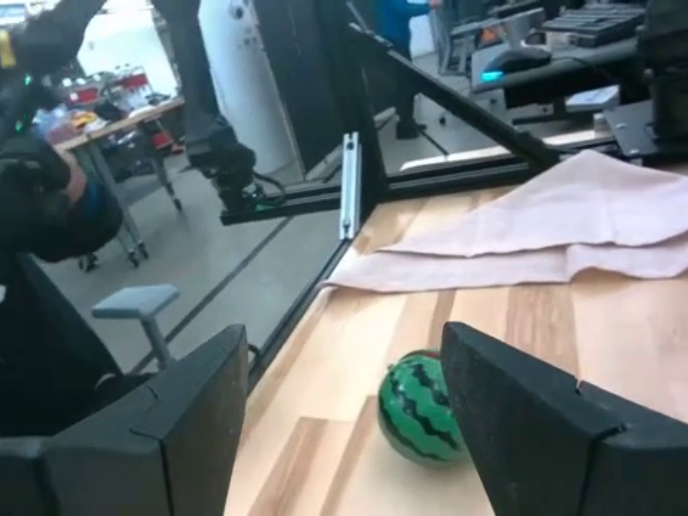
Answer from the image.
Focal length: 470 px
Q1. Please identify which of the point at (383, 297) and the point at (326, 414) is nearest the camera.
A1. the point at (326, 414)

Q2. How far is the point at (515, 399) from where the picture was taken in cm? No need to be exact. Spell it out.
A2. eight centimetres

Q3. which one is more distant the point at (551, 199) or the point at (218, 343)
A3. the point at (551, 199)

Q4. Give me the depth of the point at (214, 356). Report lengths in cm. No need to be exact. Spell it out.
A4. eight centimetres

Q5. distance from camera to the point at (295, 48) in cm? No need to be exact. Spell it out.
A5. three hundred fifty-five centimetres

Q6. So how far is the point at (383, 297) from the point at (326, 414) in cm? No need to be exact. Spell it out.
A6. fifteen centimetres

